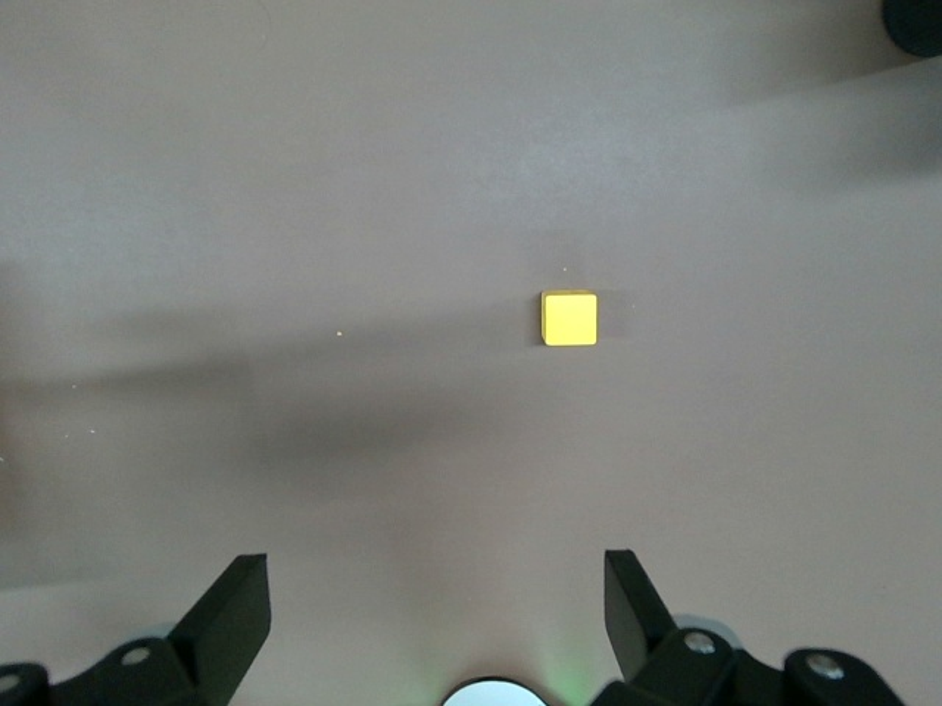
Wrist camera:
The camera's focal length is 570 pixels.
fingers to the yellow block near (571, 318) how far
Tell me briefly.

About 40.9 centimetres.

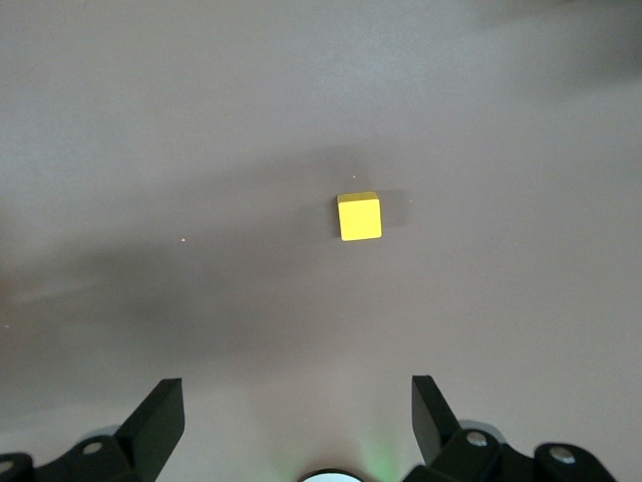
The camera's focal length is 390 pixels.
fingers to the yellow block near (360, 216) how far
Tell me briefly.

About 32.2 centimetres.

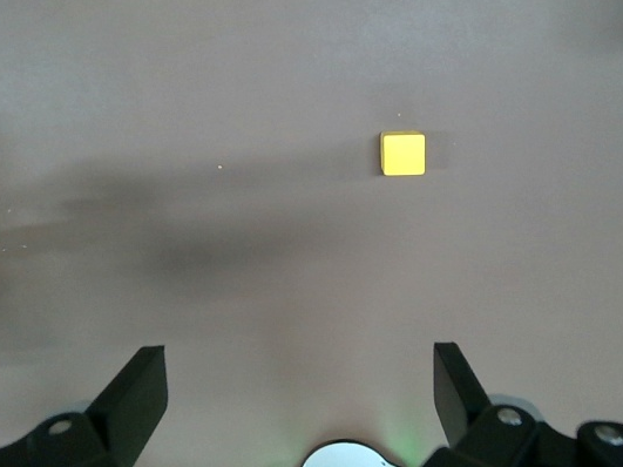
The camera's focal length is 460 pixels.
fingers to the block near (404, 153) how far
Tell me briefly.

About 40.9 centimetres.

